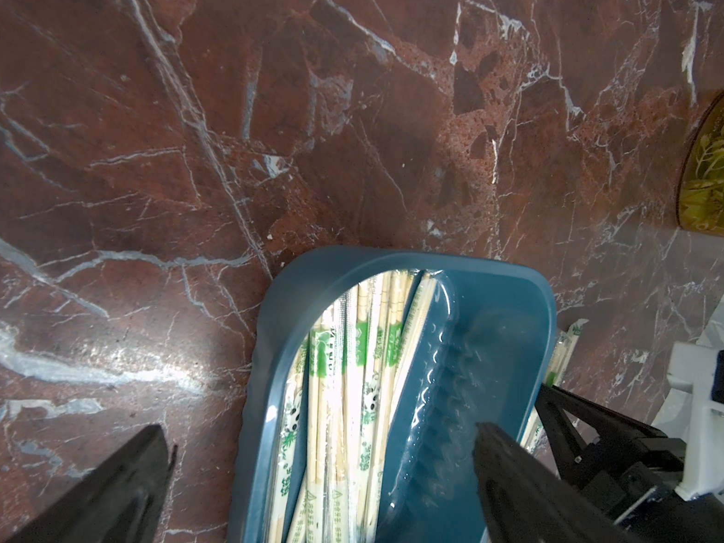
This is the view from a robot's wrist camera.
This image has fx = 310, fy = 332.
How far is the shallow dark teal-blue plastic tray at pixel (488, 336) from my fingertips? Reply in plain English. Answer: I estimate 6.1 in.
